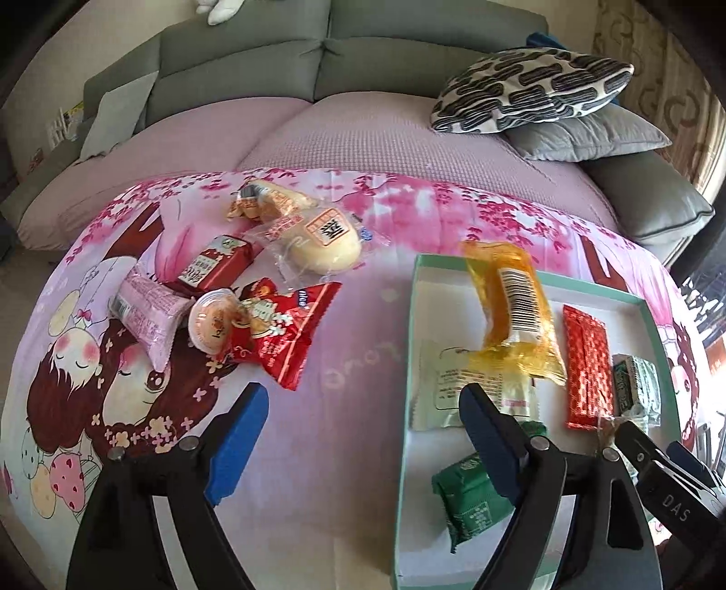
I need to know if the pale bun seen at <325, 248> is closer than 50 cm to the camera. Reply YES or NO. YES.
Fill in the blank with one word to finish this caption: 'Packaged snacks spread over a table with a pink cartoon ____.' tablecloth
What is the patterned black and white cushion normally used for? It is used to support or comfort someone sitting on the sofa.
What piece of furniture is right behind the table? a sofa
